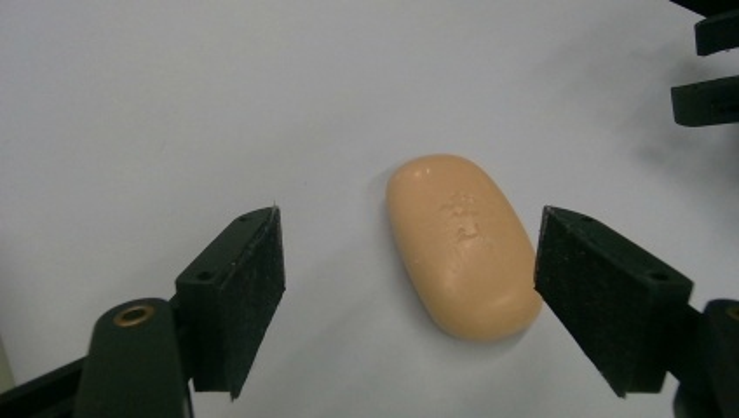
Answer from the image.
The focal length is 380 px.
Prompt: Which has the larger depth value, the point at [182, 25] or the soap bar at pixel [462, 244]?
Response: The point at [182, 25]

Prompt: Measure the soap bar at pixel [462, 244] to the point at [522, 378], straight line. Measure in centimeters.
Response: 5.9 cm

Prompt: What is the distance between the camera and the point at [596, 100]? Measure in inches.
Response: 9.9 in

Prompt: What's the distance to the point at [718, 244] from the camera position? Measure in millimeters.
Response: 196 mm

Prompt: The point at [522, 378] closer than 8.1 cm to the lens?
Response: No

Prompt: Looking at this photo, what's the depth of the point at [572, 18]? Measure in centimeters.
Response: 30.5 cm

